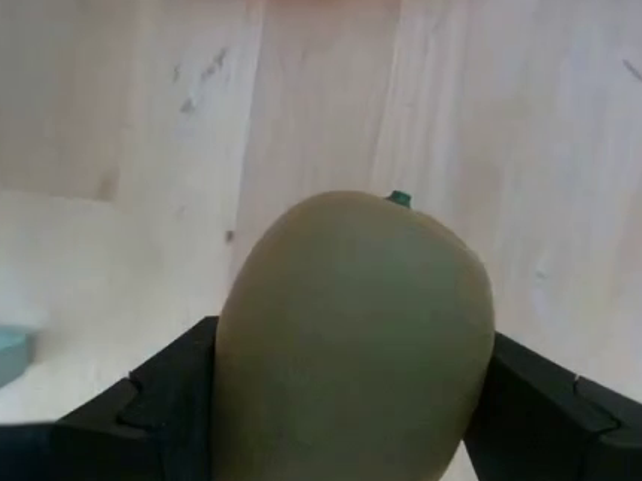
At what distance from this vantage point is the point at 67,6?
16.8cm

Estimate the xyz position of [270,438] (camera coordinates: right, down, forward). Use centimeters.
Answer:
(-0.8, 3.2, 7.7)

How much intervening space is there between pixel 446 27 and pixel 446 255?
0.376 ft

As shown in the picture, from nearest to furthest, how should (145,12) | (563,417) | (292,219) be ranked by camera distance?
(563,417), (292,219), (145,12)

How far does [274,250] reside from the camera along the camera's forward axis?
8.4cm

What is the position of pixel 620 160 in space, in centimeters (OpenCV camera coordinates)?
(10.2, -2.8, 17.1)

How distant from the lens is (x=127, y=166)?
172mm

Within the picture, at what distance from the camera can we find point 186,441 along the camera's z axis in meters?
0.070

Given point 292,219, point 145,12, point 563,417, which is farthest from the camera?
point 145,12

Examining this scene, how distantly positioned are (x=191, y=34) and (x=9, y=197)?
0.298ft

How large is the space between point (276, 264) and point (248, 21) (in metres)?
0.119

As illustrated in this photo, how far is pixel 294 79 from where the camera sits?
0.170 m

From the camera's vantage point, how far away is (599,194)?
0.172 metres

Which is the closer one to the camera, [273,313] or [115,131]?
[273,313]

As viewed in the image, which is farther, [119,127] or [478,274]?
[119,127]

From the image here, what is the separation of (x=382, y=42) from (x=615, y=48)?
0.078 m

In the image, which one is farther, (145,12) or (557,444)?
(145,12)

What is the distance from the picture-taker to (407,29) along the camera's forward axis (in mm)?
168

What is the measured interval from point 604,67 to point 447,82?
0.052m

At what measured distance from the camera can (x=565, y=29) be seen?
16.8 centimetres

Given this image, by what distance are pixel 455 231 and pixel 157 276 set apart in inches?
4.30

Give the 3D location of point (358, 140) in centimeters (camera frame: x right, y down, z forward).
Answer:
(1.3, -3.5, 17.1)

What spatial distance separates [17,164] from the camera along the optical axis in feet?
0.565
